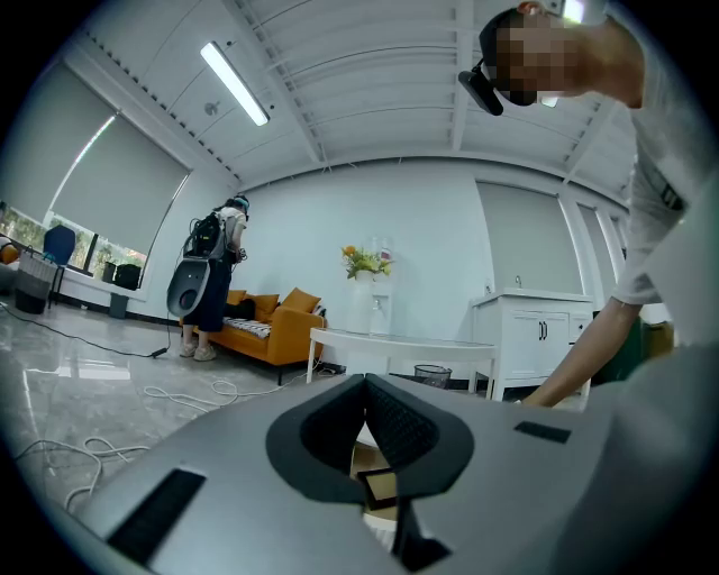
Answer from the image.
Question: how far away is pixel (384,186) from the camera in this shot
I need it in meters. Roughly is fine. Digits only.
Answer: 2.0

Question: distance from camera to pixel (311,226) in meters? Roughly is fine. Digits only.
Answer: 2.1

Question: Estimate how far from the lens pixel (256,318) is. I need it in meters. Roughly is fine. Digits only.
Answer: 1.6

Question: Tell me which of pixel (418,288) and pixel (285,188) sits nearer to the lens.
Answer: pixel (418,288)

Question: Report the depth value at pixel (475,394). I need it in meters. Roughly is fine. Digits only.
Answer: 1.1

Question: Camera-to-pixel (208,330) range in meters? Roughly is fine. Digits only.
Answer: 1.1

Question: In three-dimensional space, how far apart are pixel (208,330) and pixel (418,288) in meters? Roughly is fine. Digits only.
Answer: 1.9

